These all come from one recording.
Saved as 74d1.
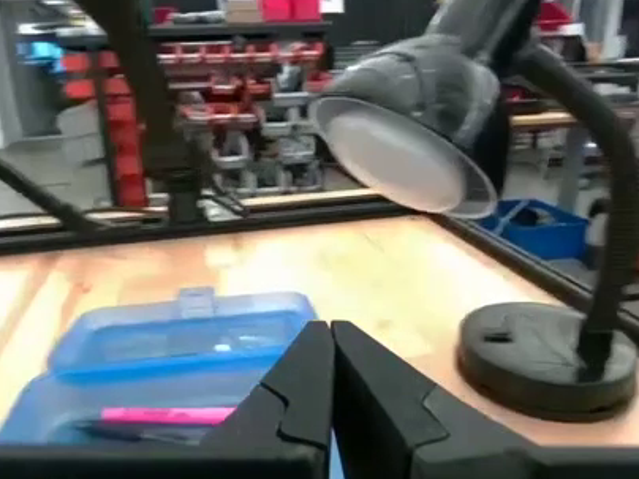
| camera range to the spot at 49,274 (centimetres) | 61 |
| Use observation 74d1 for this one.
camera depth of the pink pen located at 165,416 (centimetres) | 34 |
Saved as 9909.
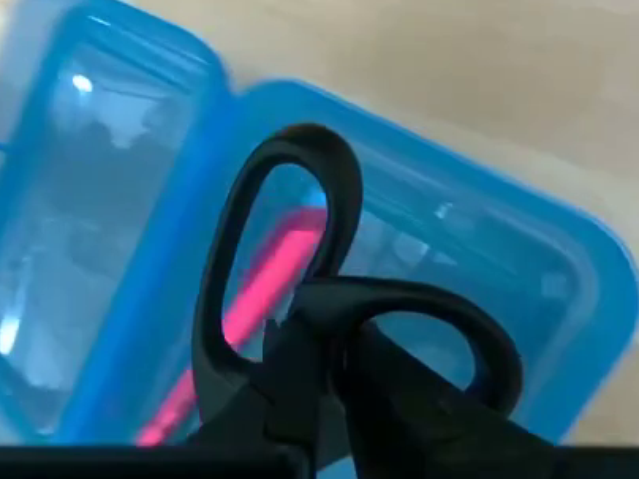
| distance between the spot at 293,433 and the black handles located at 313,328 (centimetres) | 4 |
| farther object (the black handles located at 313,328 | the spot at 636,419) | spot at 636,419 |
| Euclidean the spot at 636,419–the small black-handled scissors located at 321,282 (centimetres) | 13 |
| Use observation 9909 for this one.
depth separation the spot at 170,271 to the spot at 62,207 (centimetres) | 4 |
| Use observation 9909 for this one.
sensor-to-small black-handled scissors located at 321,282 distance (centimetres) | 10 |
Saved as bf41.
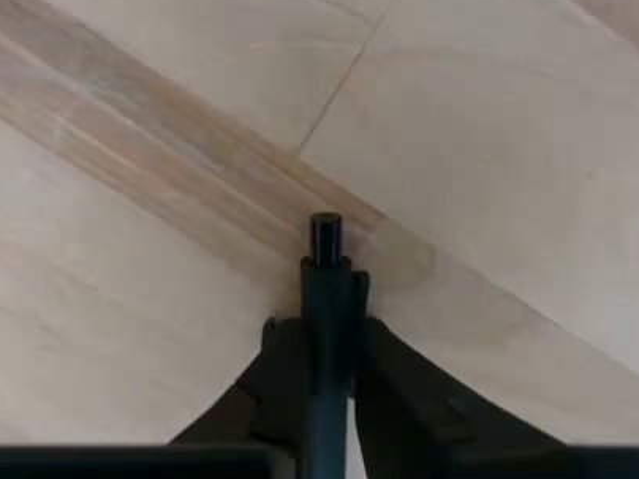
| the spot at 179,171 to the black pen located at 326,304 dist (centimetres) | 4 |
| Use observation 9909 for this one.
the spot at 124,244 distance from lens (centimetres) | 23 |
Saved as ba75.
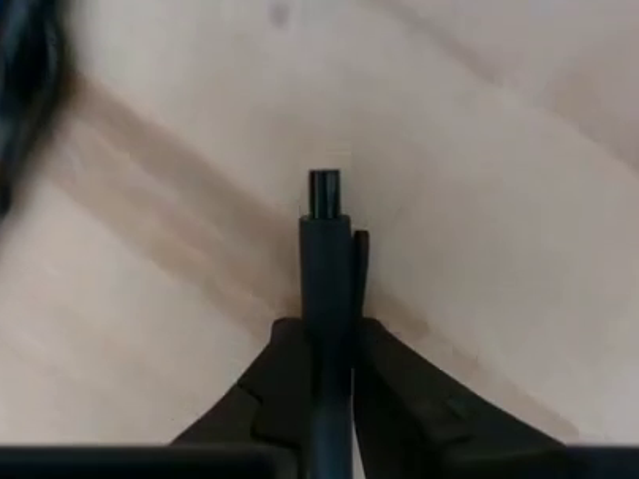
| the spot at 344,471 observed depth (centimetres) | 9 |
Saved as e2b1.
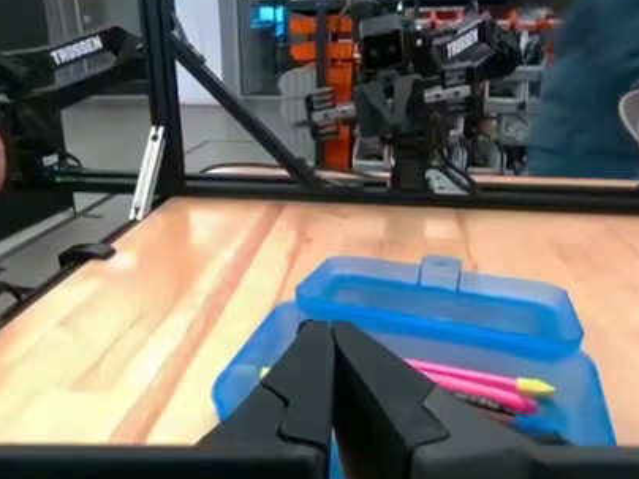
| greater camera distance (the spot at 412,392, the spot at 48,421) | spot at 48,421 |
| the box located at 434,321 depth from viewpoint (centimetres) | 39 |
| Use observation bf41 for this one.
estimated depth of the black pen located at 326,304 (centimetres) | 9 |
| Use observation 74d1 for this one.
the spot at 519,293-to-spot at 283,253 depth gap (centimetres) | 13 |
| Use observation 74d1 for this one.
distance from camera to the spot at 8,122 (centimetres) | 461 |
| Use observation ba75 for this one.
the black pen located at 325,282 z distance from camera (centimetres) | 9 |
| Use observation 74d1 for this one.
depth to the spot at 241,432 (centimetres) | 6 |
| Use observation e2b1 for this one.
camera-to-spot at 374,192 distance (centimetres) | 75 |
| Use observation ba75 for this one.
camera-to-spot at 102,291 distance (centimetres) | 8 |
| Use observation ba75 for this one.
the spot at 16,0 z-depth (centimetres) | 8 |
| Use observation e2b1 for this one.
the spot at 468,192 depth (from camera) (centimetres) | 74 |
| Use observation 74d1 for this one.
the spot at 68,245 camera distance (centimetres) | 69 |
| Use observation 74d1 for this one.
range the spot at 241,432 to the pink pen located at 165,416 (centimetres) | 31 |
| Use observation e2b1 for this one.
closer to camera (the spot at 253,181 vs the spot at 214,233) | spot at 214,233 |
